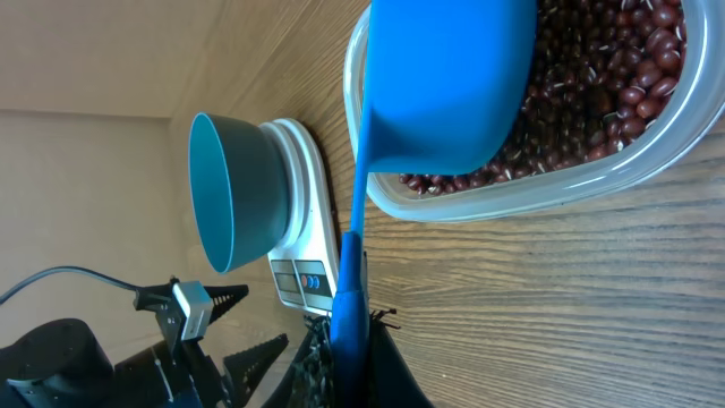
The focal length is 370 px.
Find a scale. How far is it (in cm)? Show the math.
Pixel: (303, 256)
Edges: (294, 120), (306, 310)
Apparent size = √((306 - 294)² + (310 - 120)²) = 190 px
Real size ≈ 21.5 cm
Depth = focal length × real size / apparent size = 370 × 21.5 / 190 = 41.9 cm
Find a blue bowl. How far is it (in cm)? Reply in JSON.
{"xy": [238, 177], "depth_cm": 31.8}
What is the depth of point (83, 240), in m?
0.976
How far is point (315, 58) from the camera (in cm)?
38.0
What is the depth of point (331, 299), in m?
0.373
